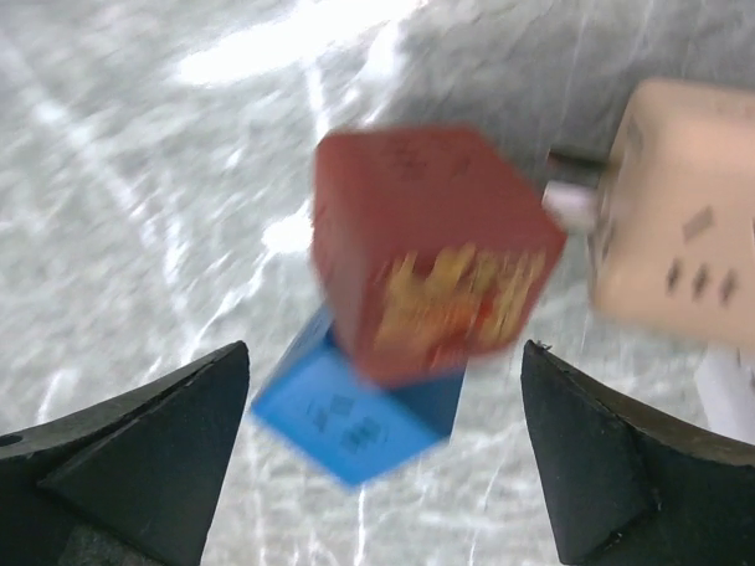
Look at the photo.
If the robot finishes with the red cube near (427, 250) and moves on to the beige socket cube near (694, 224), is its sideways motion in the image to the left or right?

right

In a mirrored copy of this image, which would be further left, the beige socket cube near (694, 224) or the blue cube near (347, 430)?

the beige socket cube

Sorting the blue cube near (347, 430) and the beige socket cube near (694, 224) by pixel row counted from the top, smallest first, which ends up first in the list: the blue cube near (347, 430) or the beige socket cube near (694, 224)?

the beige socket cube

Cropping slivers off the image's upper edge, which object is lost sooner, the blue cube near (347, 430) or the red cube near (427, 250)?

the red cube

